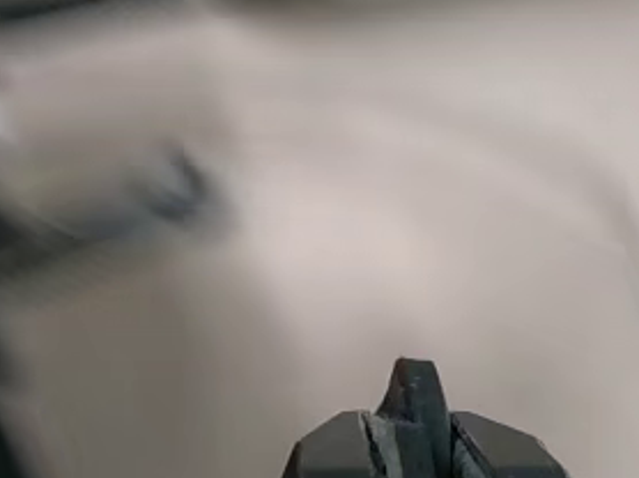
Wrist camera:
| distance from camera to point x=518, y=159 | 22 cm. |
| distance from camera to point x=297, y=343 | 19 cm. |
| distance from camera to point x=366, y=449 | 8 cm. |
